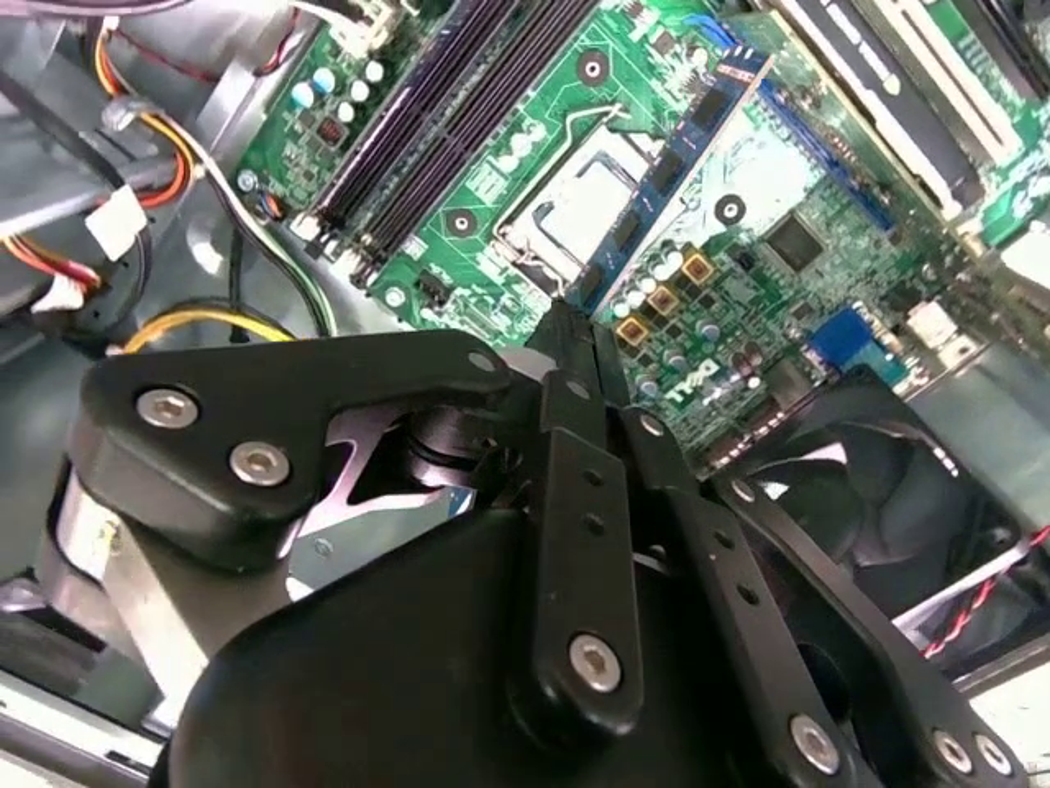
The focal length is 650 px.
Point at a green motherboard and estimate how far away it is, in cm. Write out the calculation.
Position in the image: (766, 247)
Endpoints: (555, 61), (931, 373)
Size in pixels = sqrt((931 - 555)**2 + (373 - 61)**2) = 489 px
Real size ~ 18.1 cm
Depth = focal length * real size / size in pixels = 650 * 18.1 / 489 = 24.1 cm
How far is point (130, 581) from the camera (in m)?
0.072
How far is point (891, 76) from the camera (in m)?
0.166
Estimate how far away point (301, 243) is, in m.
0.268
